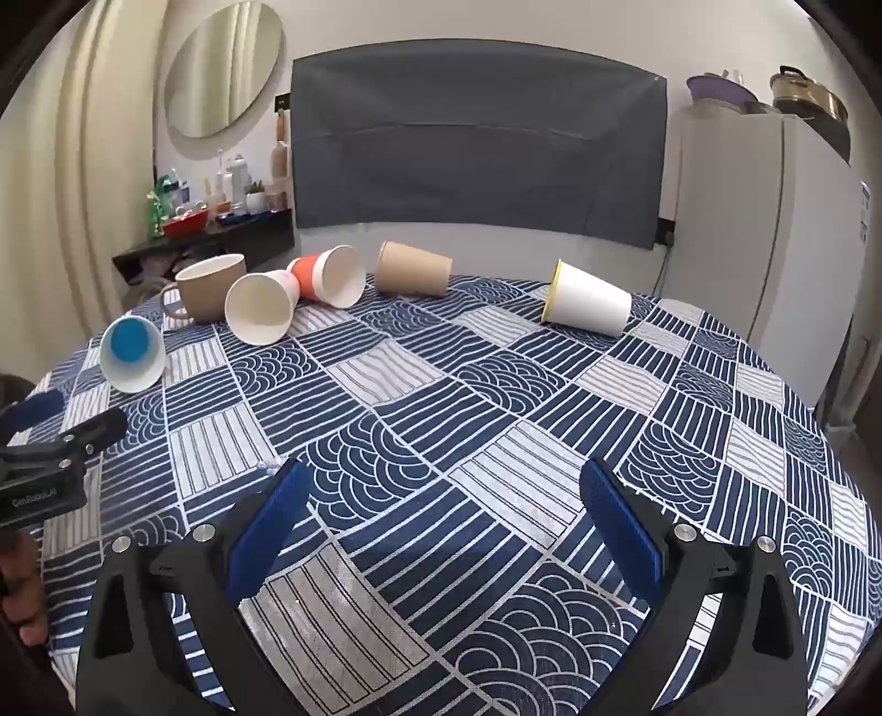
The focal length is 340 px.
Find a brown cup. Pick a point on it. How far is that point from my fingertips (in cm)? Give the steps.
Where the fingertips would meet: at (442, 461), depth ≈ 12.9 cm
Brown cup: at (405, 269), depth ≈ 39.7 cm
Ahead = object depth − fingertip depth = 39.7 − 12.9 = 26.8 cm
Right of the fingertips ≈ -4.1 cm
Down from the fingertips ≈ -15.4 cm
Straight-line distance = √(ahead² + right² + down²) = √(26.8² + (-4.1)² + (-15.4)²) = 31.2 cm
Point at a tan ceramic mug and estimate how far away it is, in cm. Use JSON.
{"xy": [203, 284], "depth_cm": 32.6}
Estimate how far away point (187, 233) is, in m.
0.769
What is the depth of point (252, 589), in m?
0.062
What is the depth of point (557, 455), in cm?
20.6
